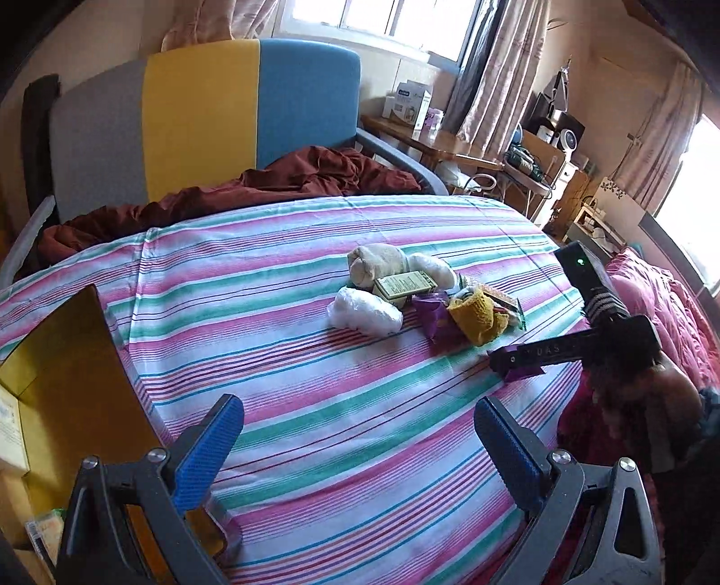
Nearer to camera: the spot at pixel column 196, row 242, or the spot at pixel column 184, row 310? Tell me briefly.
Answer: The spot at pixel column 184, row 310, it seems.
Say the depth of the spot at pixel column 532, row 473. Tell me briefly.
Answer: Roughly 2.4 inches from the viewpoint.
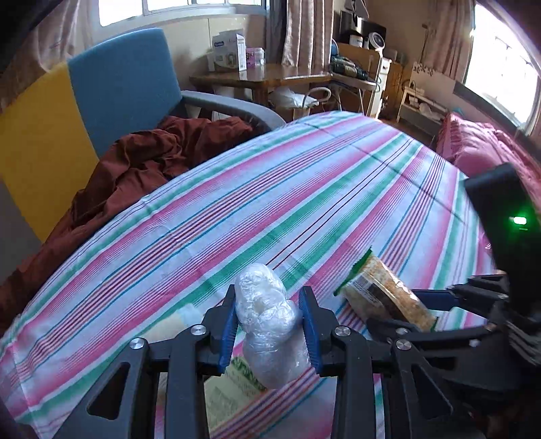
Nearer to camera: the spot at pixel column 419, row 214, or the spot at pixel column 365, row 81? Tell me briefly.
Answer: The spot at pixel column 419, row 214, it seems.
Say the depth of the spot at pixel column 254, row 96. Tell me briefly.
Answer: Roughly 25.2 inches from the viewpoint.
